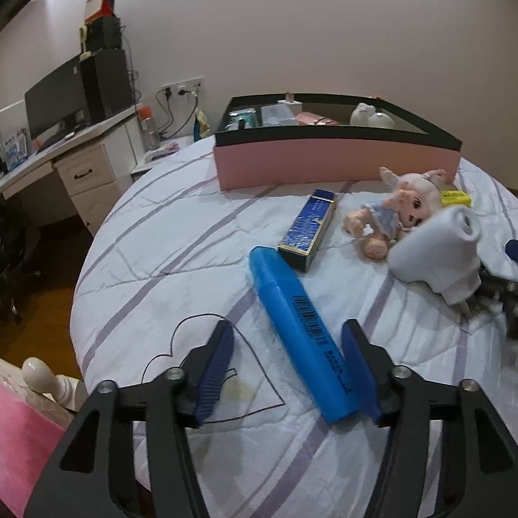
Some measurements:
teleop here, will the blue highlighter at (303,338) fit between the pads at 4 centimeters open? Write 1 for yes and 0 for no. 1
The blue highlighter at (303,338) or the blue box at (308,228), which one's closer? blue highlighter
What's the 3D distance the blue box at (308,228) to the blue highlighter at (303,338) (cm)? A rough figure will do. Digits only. 8
